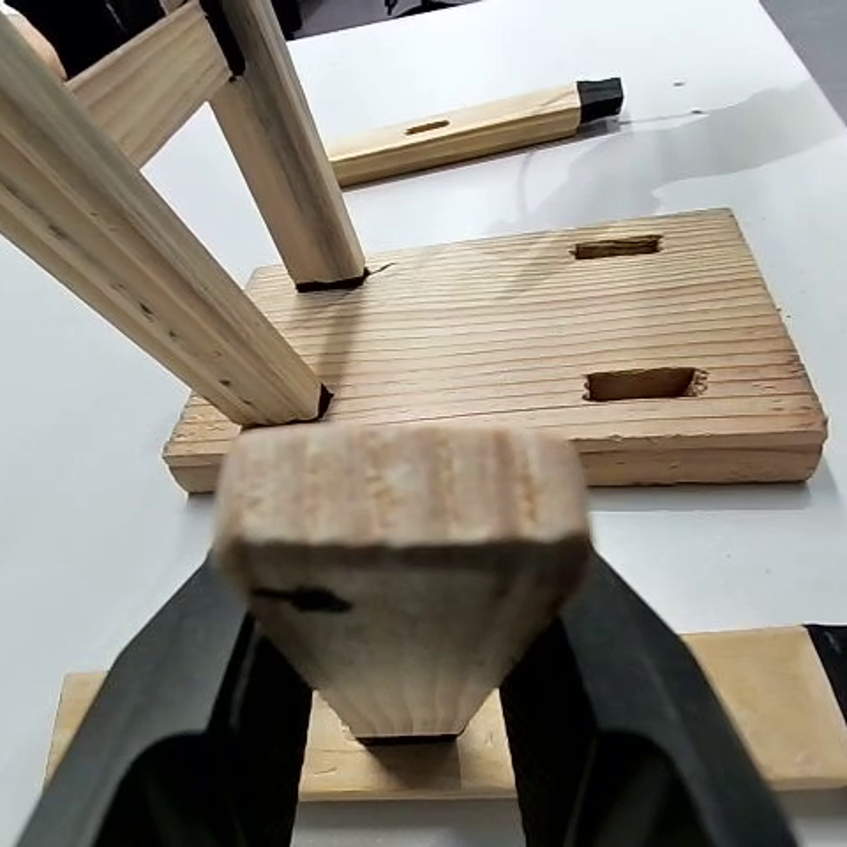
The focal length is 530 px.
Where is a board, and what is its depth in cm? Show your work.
Pixel: (627, 336)
Endpoints: (334, 399), (791, 340)
Size in pixels = √((791 − 334)² + (399 − 340)²) = 461 px
True size ≈ 16.3 cm
Depth = focal length × true size / size in pixels = 530 × 16.3 / 461 = 18.7 cm
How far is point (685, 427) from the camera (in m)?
0.172
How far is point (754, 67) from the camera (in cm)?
37.0
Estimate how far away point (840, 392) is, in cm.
19.8
